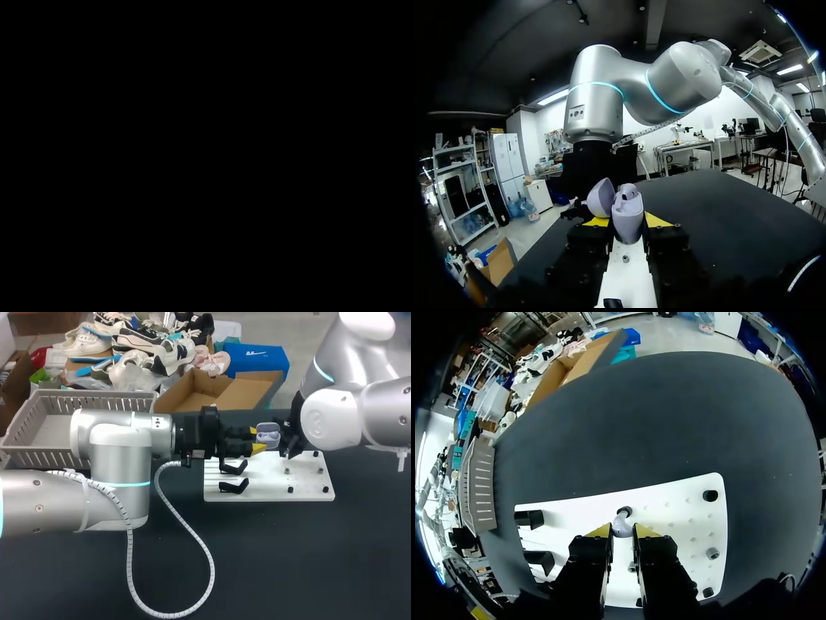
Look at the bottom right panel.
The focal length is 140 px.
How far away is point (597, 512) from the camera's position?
0.439 ft

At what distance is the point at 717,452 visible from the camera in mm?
114

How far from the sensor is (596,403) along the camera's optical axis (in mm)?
158

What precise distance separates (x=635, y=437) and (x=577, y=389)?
5.07 inches

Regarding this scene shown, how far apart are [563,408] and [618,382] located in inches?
3.59

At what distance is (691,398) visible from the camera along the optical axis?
0.415 ft

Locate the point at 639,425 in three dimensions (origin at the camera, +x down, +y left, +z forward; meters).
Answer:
(-0.052, -0.017, 0.139)

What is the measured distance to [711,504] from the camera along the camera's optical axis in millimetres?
106

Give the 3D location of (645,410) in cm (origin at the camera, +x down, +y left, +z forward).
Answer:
(-7.1, -2.5, 13.9)

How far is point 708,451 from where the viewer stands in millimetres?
118

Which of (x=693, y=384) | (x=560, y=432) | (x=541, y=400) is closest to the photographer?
(x=693, y=384)

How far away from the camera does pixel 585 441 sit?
15.5 centimetres

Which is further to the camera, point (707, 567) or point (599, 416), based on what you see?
point (599, 416)

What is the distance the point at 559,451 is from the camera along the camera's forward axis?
0.165m

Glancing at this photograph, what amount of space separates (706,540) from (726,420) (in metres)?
0.131

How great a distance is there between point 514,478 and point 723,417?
0.338 m

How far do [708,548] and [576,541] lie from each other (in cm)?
12.2

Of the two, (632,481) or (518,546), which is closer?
(632,481)

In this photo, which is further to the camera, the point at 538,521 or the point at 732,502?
the point at 538,521

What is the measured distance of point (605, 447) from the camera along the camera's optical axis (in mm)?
147

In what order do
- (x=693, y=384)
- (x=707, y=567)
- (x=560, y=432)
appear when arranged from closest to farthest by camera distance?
(x=707, y=567)
(x=693, y=384)
(x=560, y=432)

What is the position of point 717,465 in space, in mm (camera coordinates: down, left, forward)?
(-8, -95, 114)

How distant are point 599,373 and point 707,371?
6.37 inches
